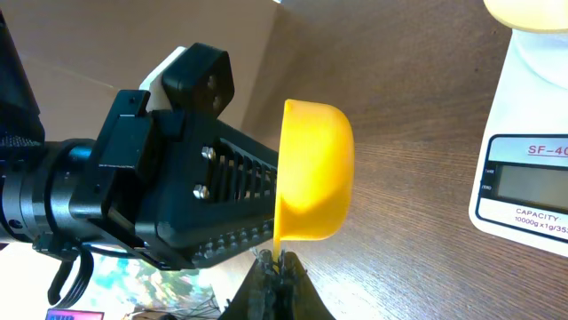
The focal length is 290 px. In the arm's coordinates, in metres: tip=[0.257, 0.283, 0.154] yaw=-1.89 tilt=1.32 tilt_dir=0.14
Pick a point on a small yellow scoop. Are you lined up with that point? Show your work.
Small yellow scoop: pixel (316, 158)
Going straight down, the gripper lands at: (539, 307)
Offset right in the picture ≈ 0.015 m, ignoring height (the point only appears left of the landing spot because of the viewpoint)
Offset up in the picture ≈ 0.035 m
Picture right, in the arm's axes = (cos(yaw), sin(yaw)) = (cos(-1.89), sin(-1.89)) = (-0.314, -0.949)
Picture up, in the arm's axes = (-sin(yaw), cos(yaw)) = (0.949, -0.314)
Move = offset right × picture right + offset up × picture up = 0.015 × (-0.314, -0.949) + 0.035 × (0.949, -0.314) = (0.029, -0.025) m
New position = tip + move = (0.257, 0.283) + (0.029, -0.025) = (0.286, 0.258) m
Distance to move = √(0.029² + (-0.025)²) = 0.038 m
Lined up (within 0.02 m)? 0.038 ≥ 0.02, so no
